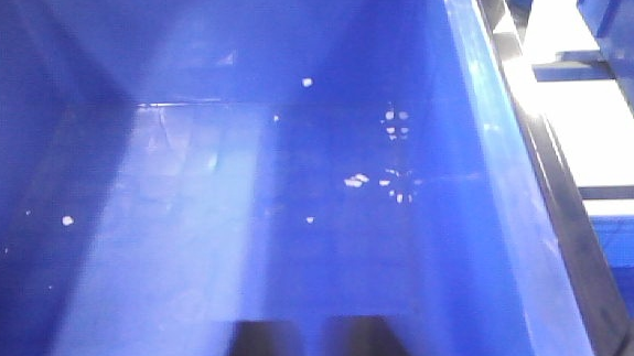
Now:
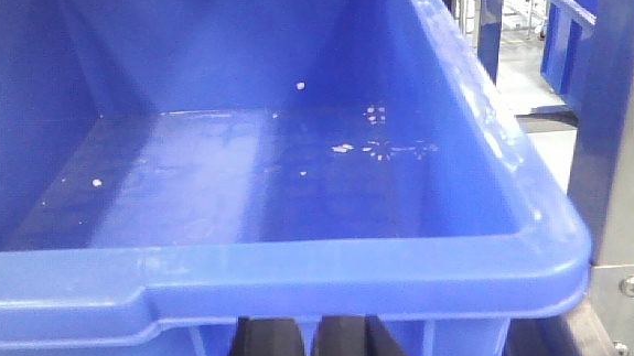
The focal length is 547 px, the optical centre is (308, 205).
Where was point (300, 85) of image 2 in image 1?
[307, 81]
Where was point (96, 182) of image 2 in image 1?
[66, 220]
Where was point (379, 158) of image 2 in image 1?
[400, 198]
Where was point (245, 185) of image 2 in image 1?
[242, 235]
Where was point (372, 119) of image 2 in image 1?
[390, 131]
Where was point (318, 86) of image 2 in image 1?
[328, 83]
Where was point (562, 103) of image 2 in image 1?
[597, 46]
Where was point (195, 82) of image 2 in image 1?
[181, 73]
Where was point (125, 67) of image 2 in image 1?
[93, 54]
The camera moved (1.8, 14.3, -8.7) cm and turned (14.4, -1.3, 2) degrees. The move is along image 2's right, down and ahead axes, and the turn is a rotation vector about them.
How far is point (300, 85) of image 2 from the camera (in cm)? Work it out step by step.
In image 1: (307, 81)
Lens distortion: small
With the camera's turn undone = (307, 81) rotated by (-14.4, 1.3, -2) degrees = (317, 220)
Parallax in y = 220 - 85 = 135 px
Pixels from centre = 220 - 205 = 15 px
Depth = (focal length × move down - pixels from centre × move ahead) / parallax = (547 × 14.3 - 15 × (-8.7)) / 135 = (7822.1 - (-130.5)) / 135 = 7952.6 / 135 = 58.9 cm
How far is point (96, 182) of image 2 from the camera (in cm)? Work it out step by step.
In image 1: (66, 220)
Lens distortion: small
With the camera's turn undone = (66, 220) rotated by (-14.4, 1.3, -2) degrees = (74, 369)
Parallax in y = 369 - 182 = 187 px
Pixels from centre = 369 - 205 = 164 px
Depth = (focal length × move down - pixels from centre × move ahead) / parallax = (547 × 14.3 - 164 × (-8.7)) / 187 = (7822.1 - (-1426.8)) / 187 = 9248.9 / 187 = 49.5 cm
